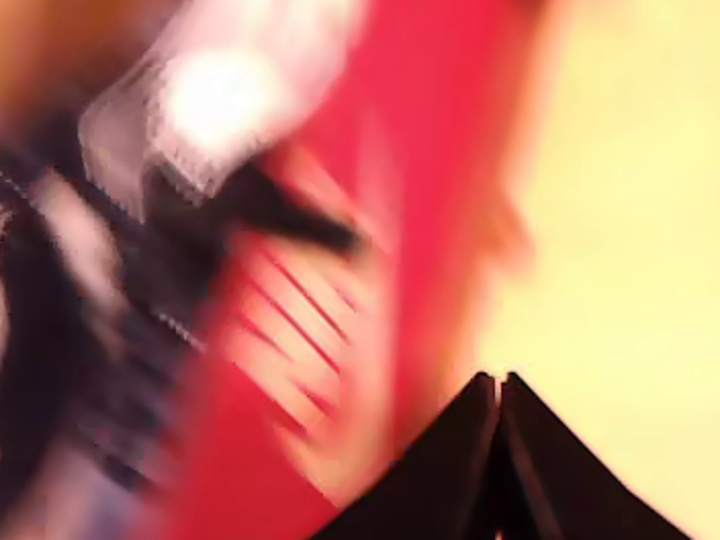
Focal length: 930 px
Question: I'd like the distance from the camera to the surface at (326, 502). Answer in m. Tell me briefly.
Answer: Roughly 0.277 m.

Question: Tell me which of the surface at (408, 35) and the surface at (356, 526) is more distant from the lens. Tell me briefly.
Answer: The farther one is the surface at (408, 35).

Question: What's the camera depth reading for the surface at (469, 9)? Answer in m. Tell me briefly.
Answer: It's 0.316 m away.

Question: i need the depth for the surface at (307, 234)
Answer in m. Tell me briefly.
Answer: Approximately 0.270 m.

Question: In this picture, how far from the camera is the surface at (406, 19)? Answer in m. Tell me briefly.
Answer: Estimated at 0.289 m.

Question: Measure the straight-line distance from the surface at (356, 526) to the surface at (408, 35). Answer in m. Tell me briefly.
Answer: Approximately 0.223 m.

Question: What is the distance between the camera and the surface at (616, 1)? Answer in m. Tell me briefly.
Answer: Around 0.328 m.

